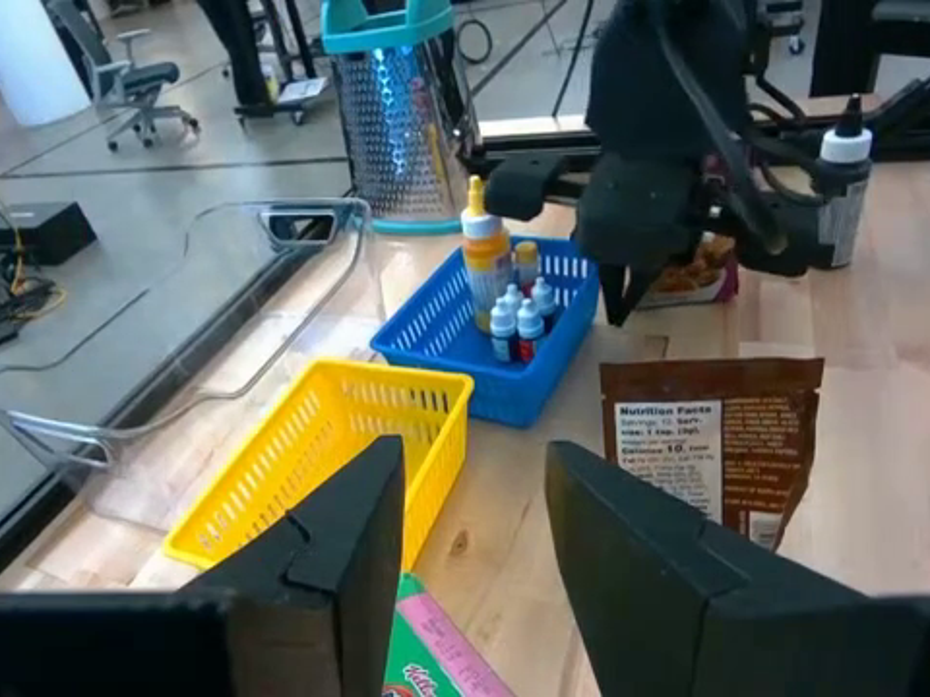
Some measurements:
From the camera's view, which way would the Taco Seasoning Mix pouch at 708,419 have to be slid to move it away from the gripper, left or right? Right.
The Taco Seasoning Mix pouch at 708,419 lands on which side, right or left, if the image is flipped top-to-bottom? Right.
